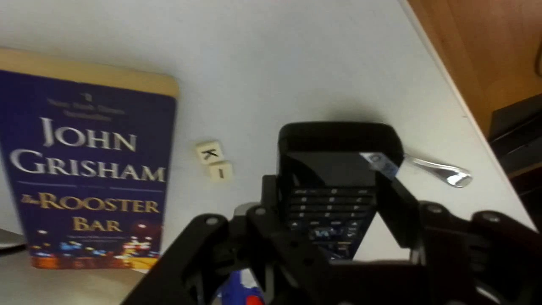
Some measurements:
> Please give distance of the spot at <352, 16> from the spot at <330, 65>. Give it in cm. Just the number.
3.6
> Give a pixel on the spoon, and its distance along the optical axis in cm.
<443, 172>, 32.3 cm
